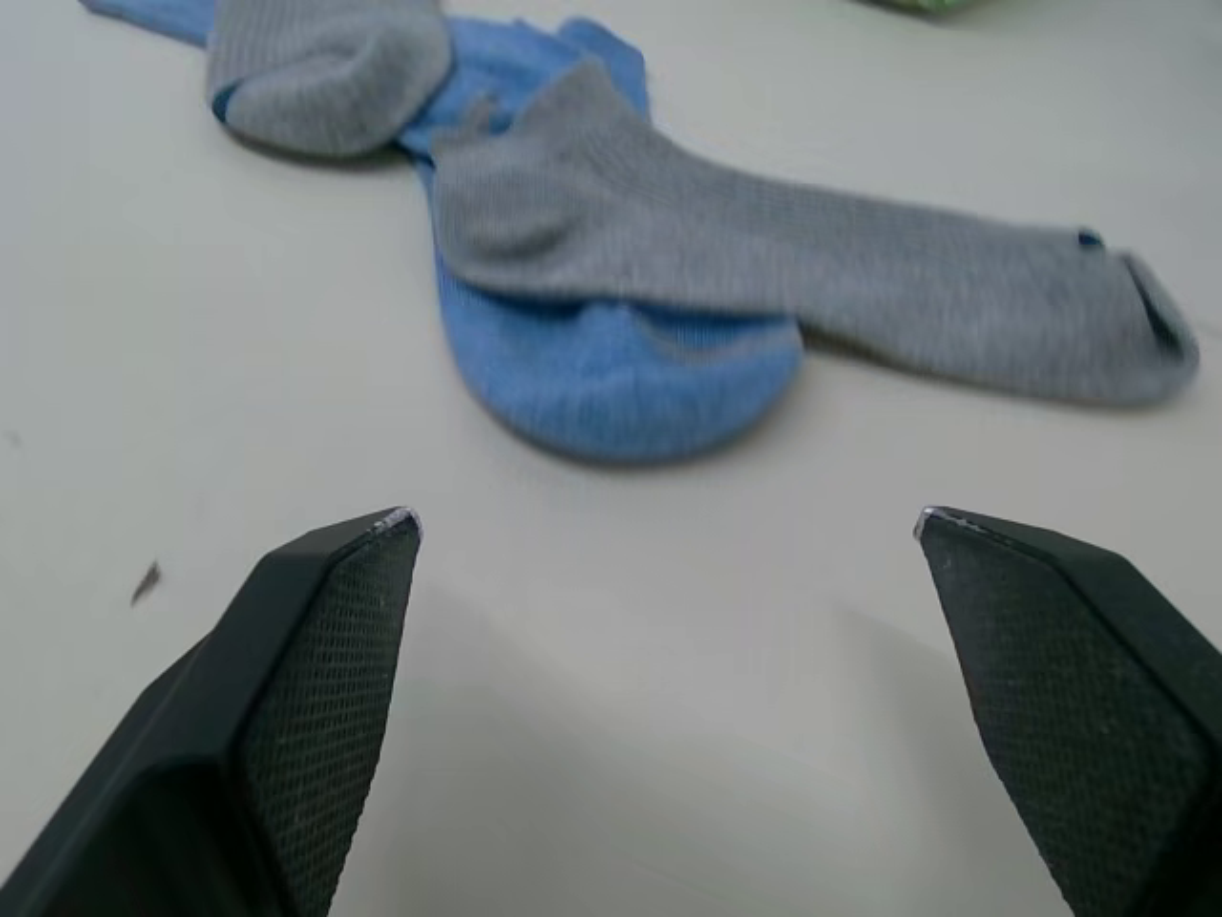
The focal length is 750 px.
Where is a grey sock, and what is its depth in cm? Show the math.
Pixel: (579, 205)
Endpoints: (436, 157), (1170, 298)
Apparent span = sqrt((1170 - 436)^2 + (298 - 157)^2) = 747 px
True span: about 20.2 cm
Distance = focal length * true span / apparent span = 750 * 20.2 / 747 = 20.3 cm
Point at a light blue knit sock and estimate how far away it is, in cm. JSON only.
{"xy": [596, 381], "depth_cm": 14.9}
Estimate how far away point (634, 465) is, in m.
0.15
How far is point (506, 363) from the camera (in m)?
0.16
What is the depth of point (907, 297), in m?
0.19
